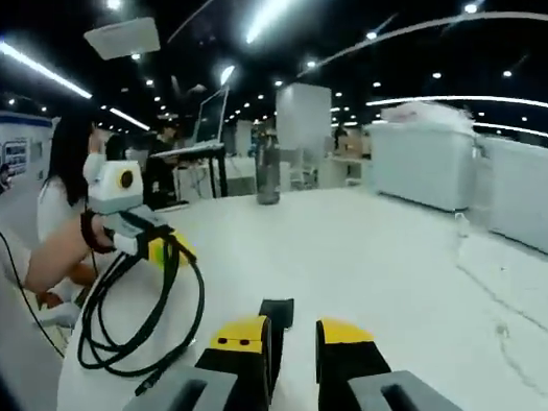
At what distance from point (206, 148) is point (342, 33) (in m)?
3.538

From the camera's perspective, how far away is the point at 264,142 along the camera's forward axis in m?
0.591

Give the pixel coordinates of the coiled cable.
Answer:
(111, 317)

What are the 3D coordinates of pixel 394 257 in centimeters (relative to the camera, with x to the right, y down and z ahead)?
(19.0, 8.2, 30.8)

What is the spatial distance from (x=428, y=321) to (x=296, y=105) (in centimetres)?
529.9

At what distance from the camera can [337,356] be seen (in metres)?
0.066

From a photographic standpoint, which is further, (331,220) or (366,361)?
(331,220)

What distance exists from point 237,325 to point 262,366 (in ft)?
0.104

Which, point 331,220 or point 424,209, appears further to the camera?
point 424,209

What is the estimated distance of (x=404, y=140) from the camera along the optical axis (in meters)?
0.630

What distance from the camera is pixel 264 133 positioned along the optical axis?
1.940 feet

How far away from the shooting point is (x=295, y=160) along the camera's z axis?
12.416 feet

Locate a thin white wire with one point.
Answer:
(500, 330)

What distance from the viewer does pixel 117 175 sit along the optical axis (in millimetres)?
223

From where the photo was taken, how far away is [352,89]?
502.6cm

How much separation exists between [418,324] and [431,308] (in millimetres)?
37

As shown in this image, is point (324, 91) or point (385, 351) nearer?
point (385, 351)

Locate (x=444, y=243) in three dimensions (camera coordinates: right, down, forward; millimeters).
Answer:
(331, 73, 334)

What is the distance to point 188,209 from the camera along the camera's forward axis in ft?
2.057
